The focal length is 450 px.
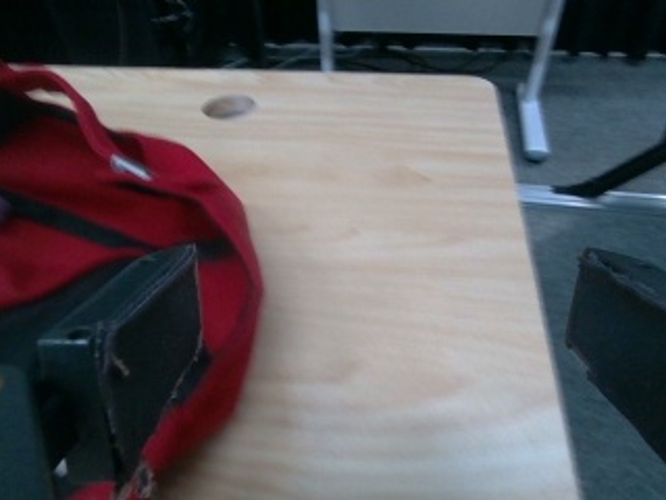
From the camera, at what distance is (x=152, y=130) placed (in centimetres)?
40.5

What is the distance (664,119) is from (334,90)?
1591 mm

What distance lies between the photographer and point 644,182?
4.167 ft

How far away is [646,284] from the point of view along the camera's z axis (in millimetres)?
81

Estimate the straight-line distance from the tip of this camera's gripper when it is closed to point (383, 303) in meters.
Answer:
0.142

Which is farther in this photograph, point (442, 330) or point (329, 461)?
point (442, 330)

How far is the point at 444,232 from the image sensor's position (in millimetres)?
291

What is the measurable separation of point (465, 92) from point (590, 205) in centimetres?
95.7

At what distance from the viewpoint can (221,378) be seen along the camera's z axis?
0.627 feet

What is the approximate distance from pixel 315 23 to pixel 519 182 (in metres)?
1.301

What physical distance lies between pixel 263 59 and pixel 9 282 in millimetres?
1546

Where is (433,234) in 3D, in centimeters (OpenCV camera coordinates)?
(6.5, -1.0, 29.0)

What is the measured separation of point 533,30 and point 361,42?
81.1cm

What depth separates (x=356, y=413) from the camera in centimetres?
20.5

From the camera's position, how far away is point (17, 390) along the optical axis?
0.197 ft

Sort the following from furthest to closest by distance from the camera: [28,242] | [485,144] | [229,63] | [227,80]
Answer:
[229,63] > [227,80] > [485,144] > [28,242]

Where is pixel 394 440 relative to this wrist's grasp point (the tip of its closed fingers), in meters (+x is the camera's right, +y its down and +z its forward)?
(0.017, 0.075, 0.084)

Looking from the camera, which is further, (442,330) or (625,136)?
(625,136)

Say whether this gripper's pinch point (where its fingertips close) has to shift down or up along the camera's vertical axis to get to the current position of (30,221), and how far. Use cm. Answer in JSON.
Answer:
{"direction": "up", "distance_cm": 2.7}

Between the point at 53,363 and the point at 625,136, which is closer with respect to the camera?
the point at 53,363

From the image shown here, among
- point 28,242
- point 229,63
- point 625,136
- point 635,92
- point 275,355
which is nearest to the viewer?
point 275,355

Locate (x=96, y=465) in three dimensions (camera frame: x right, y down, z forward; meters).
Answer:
(-0.036, 0.033, 0.068)

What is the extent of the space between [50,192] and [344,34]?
1.998 metres

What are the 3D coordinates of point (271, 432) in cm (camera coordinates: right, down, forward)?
(-2.7, 8.1, 20.1)

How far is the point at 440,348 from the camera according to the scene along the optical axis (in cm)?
22.8

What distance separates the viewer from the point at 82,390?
0.065 metres

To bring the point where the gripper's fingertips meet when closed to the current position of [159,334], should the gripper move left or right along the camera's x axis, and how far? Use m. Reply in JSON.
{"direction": "left", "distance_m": 0.041}
